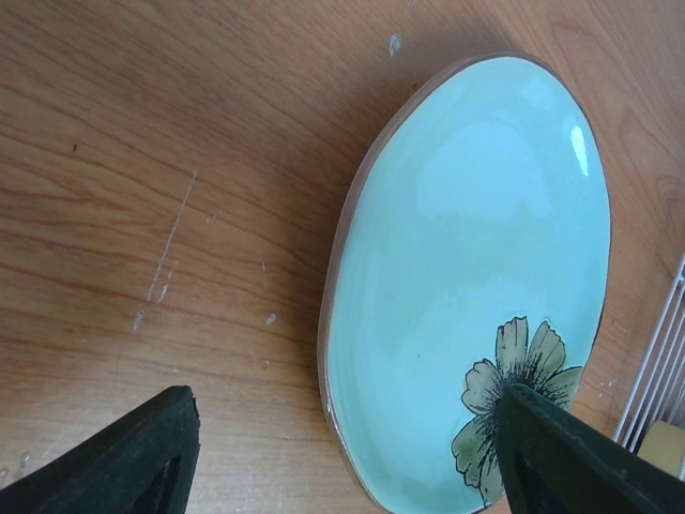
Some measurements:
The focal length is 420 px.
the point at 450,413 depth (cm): 19.0
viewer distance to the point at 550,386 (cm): 23.1
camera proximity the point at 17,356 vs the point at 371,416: point at 17,356
